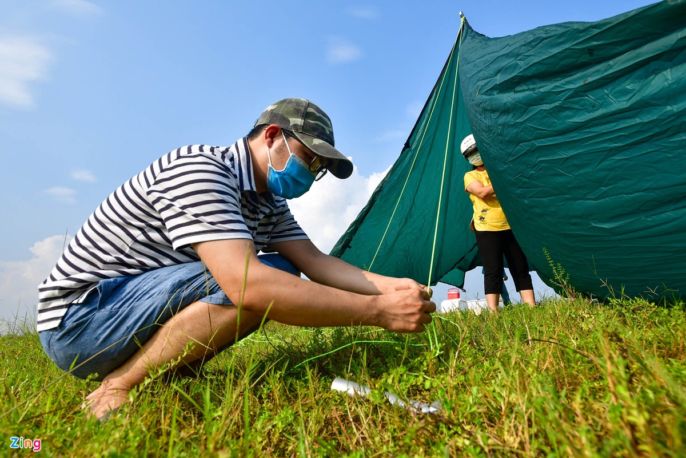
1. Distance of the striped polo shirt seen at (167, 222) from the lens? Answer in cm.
About 104.9 cm from the camera.
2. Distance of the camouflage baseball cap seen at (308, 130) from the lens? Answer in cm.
About 129.9 cm from the camera.
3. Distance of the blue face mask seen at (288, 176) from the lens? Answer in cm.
About 129.0 cm from the camera.
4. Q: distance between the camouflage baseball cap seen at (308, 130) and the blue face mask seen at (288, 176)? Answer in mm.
It comes to 132 mm.
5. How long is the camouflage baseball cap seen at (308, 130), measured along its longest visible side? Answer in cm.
27.0 cm.
